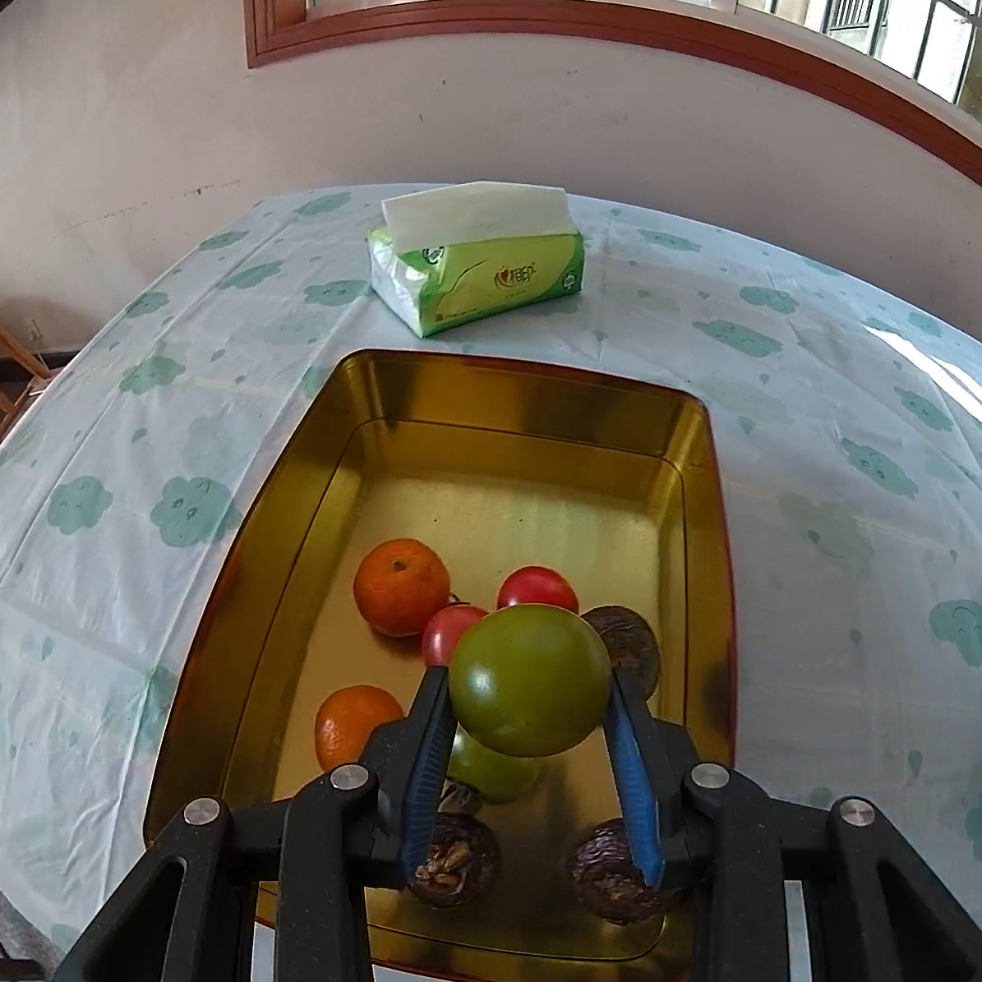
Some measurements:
Edge to edge, how wide is the green tomato at (532, 669)? No need to be exact.
0.03 m
depth from camera for the green tissue pack at (454, 257)
No need to be exact.
0.28 m
Could you estimate how far the tin tray at (591, 477) is from the camera? No need to be exact.
0.25 m
Compute the norm of the vector from the dark brown fruit at (627, 636) to the green tissue pack at (454, 257). No need to be exact.
0.25 m
